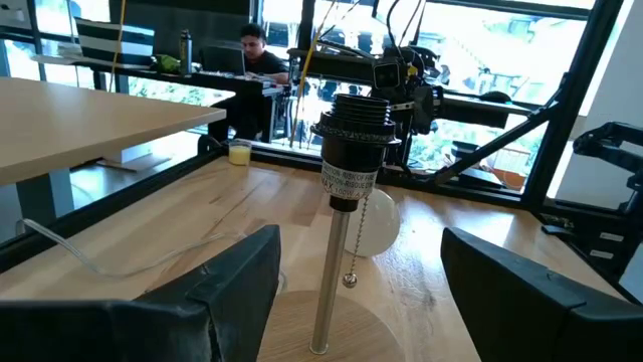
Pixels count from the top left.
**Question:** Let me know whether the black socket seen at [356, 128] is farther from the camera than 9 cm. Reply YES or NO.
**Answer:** YES

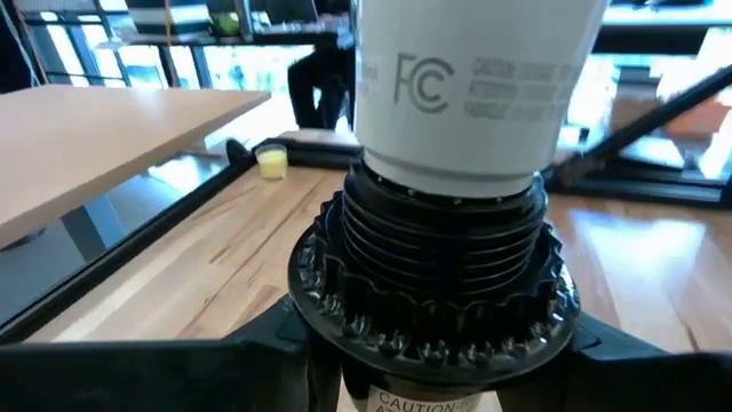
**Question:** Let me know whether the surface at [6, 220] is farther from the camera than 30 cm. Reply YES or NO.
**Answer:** YES

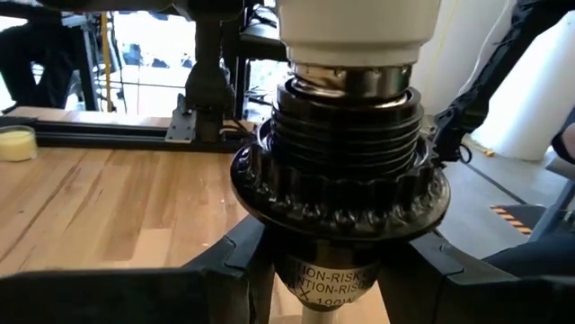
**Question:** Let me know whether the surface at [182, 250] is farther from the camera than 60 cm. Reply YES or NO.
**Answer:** NO

